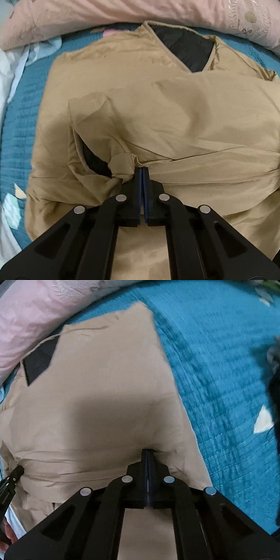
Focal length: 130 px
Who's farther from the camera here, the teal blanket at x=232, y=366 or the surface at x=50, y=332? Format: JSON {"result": "surface at x=50, y=332"}
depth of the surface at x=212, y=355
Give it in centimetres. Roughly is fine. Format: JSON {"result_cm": 14}
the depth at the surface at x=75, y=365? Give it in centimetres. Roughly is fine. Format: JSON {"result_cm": 16}
